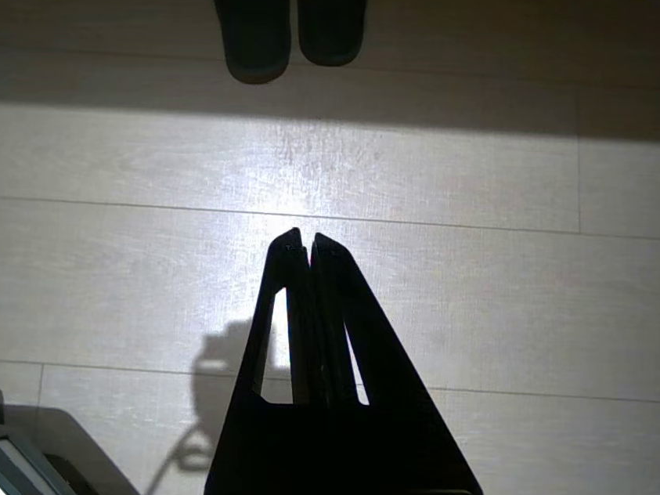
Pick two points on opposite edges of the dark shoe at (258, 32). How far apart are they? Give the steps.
Actual size ≈ 8.4 cm
Edges: (222, 33), (290, 32)
Size in pixels = √((290 − 222)² + (33 − 32)²) = 68 px
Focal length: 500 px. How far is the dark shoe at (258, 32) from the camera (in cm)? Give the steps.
Depth = focal length × actual size ÷ size in pixels = 500 × 8.4 ÷ 68 = 61.8 cm
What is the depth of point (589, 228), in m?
0.611
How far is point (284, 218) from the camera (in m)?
0.612
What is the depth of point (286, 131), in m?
0.627
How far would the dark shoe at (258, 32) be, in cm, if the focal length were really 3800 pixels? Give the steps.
Depth = focal length × actual size ÷ size in pixels = 3800 × 8.4 ÷ 68 = 469.4 cm
